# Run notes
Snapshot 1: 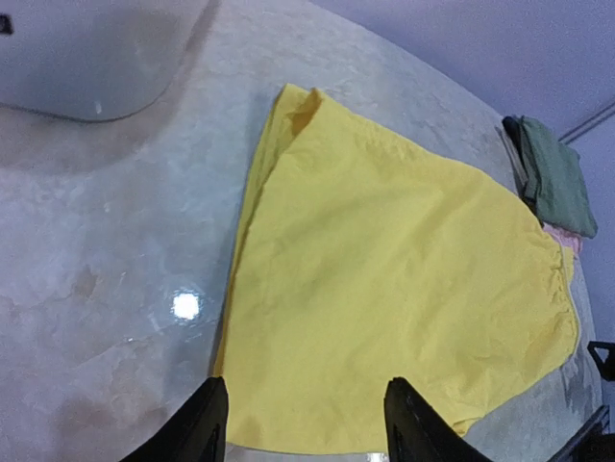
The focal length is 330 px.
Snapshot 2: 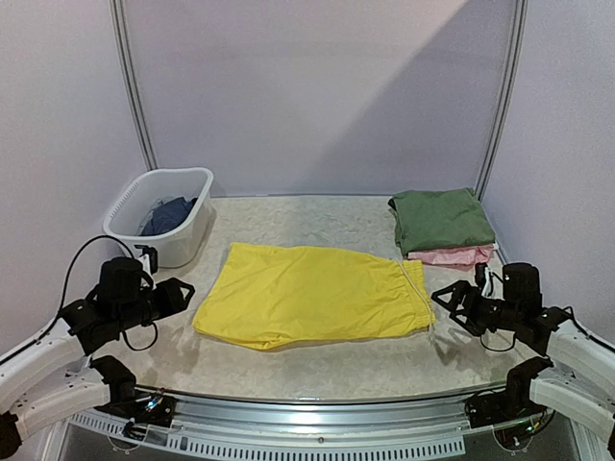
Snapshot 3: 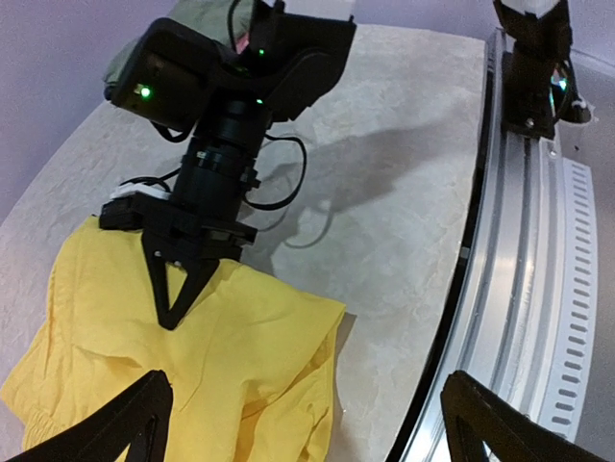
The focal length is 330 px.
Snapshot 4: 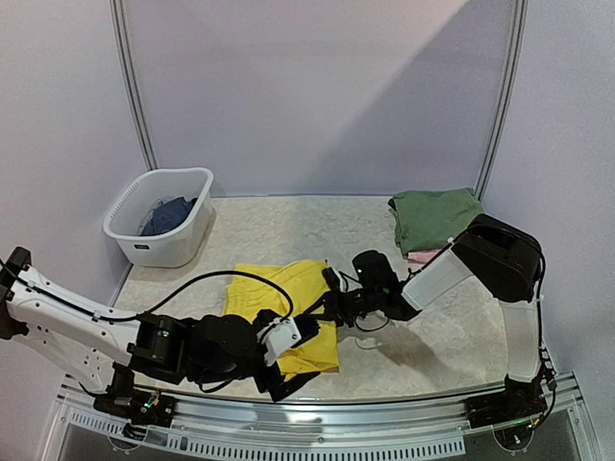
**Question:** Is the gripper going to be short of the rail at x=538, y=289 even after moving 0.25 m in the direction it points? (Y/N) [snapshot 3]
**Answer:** N.

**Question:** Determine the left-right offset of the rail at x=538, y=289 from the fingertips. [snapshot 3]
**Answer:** 0.193 m right.

